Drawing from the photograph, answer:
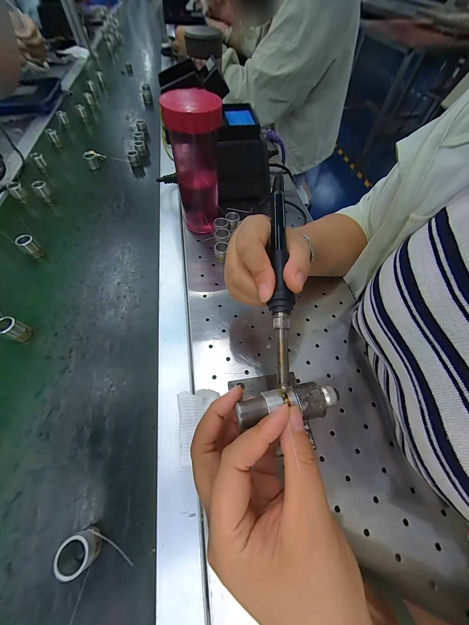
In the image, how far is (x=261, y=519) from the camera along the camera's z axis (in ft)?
0.399

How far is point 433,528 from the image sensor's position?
19.7 cm

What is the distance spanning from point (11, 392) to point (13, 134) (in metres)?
0.971

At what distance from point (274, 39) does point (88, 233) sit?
76.0 cm

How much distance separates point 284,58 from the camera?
603 millimetres

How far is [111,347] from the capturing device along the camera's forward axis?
0.911ft

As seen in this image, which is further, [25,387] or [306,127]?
[306,127]

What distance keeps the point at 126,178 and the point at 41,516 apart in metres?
0.569

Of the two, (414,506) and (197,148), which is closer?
(414,506)

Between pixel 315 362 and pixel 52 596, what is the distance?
1.034 ft

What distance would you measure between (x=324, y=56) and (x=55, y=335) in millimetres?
893

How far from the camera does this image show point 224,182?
0.394 meters

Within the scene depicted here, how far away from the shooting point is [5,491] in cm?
20.5

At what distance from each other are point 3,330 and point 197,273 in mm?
245

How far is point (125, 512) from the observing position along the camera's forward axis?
201mm

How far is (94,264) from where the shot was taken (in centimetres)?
34.7

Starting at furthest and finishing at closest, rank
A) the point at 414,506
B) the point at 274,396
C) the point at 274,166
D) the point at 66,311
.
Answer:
the point at 274,166, the point at 66,311, the point at 414,506, the point at 274,396

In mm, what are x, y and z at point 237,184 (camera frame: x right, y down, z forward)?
(5, -239, 408)

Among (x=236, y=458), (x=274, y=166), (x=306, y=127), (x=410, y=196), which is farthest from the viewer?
(x=306, y=127)

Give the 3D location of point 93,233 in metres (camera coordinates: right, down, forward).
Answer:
(-0.248, -0.140, 0.383)

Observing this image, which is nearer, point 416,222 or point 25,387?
point 416,222

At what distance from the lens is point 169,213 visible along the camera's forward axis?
42.0 cm

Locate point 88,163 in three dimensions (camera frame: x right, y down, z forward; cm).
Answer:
(-33.4, -34.0, 49.7)
